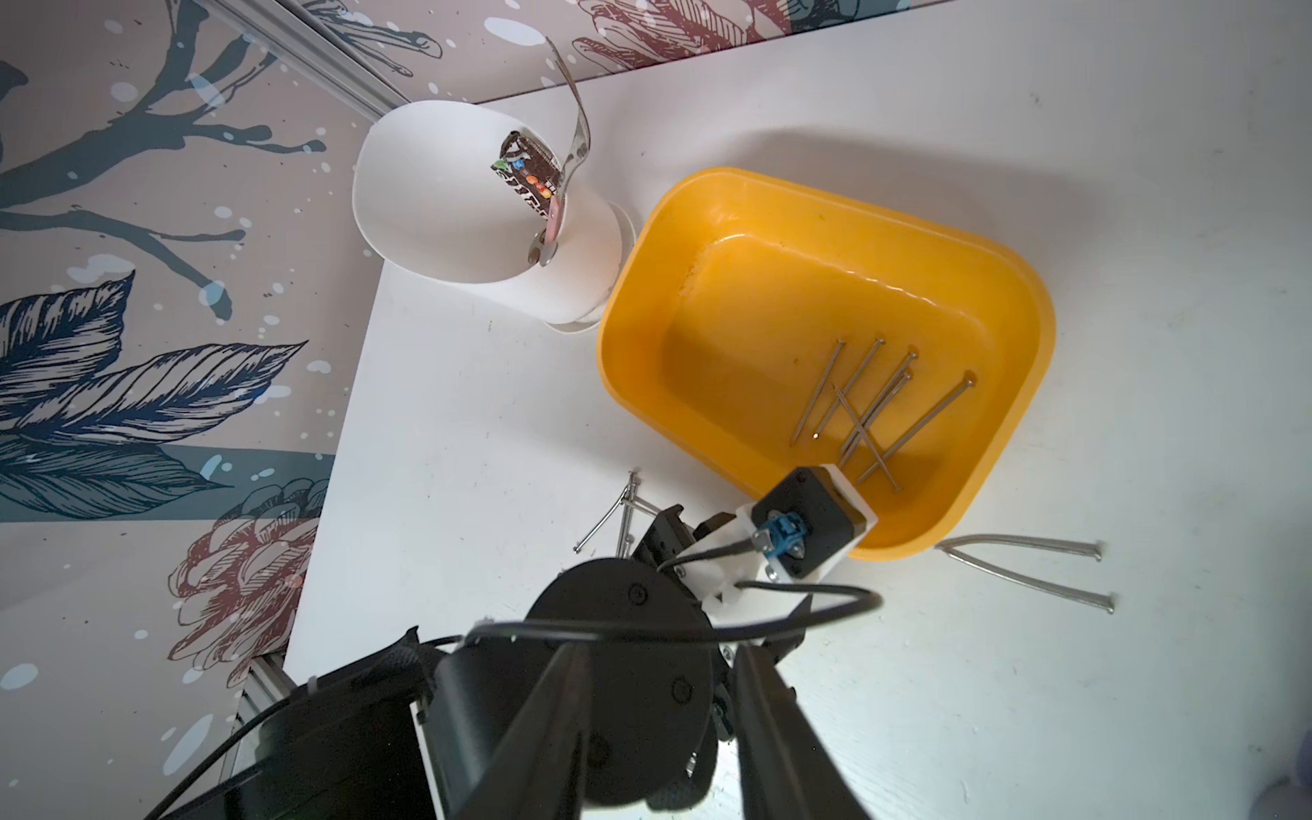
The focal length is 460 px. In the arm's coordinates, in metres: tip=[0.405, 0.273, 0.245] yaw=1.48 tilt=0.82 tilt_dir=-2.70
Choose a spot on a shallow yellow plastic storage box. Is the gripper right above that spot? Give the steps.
Shallow yellow plastic storage box: at (767, 268)
Going straight down, the gripper lands at: (831, 565)
Gap right in the picture ≈ -0.029 m
Gap up in the picture ≈ 0.195 m
Picture right, in the arm's axes = (cos(yaw), sin(yaw)) = (cos(1.48), sin(1.48)) = (0.091, 0.996)
Picture up, in the arm's axes = (-sin(yaw), cos(yaw)) = (-0.996, 0.091)
Move = gap right × picture right + gap up × picture up = -0.029 × (0.091, 0.996) + 0.195 × (-0.996, 0.091) = (-0.197, -0.011) m
Goal = tip + move = (0.405, 0.273) + (-0.197, -0.011) = (0.208, 0.262) m
Distance to move = √((-0.197)² + (-0.011)²) = 0.197 m
Lined up (within 0.02 m)? 0.197 ≥ 0.02, so no
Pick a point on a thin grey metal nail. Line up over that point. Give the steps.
Thin grey metal nail: at (840, 339)
Going straight down, the gripper lands at: (831, 565)
Gap right in the picture ≈ 0.017 m
Gap up in the picture ≈ 0.137 m
Picture right, in the arm's axes = (cos(yaw), sin(yaw)) = (cos(1.48), sin(1.48)) = (0.091, 0.996)
Picture up, in the arm's axes = (-sin(yaw), cos(yaw)) = (-0.996, 0.091)
Move = gap right × picture right + gap up × picture up = 0.017 × (0.091, 0.996) + 0.137 × (-0.996, 0.091) = (-0.135, 0.029) m
Goal = tip + move = (0.405, 0.273) + (-0.135, 0.029) = (0.270, 0.302) m
Distance to move = √((-0.135)² + 0.029²) = 0.138 m
Lined up before moving (within 0.02 m)? 0.138 ≥ 0.02, so no
